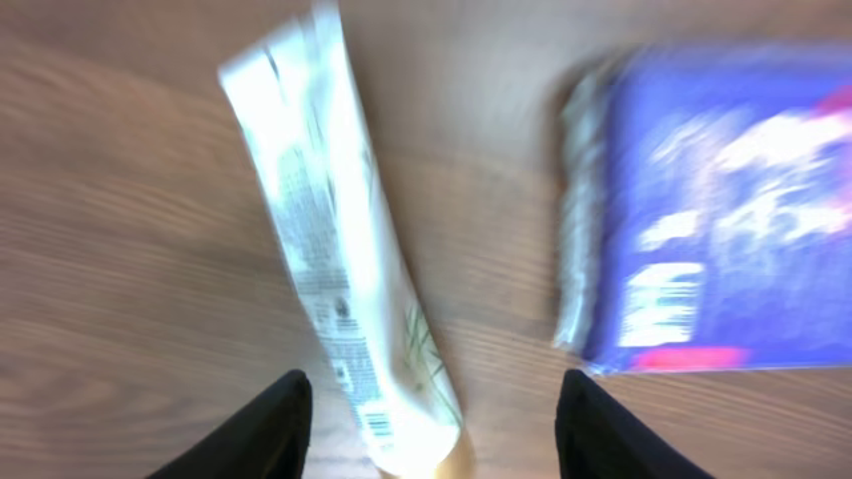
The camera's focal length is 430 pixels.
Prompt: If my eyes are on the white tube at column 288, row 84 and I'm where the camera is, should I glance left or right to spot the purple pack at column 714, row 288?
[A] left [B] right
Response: [B] right

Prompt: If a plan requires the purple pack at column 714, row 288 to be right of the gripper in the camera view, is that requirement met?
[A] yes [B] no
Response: [A] yes

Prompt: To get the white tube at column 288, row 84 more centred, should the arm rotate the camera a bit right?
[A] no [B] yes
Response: [A] no

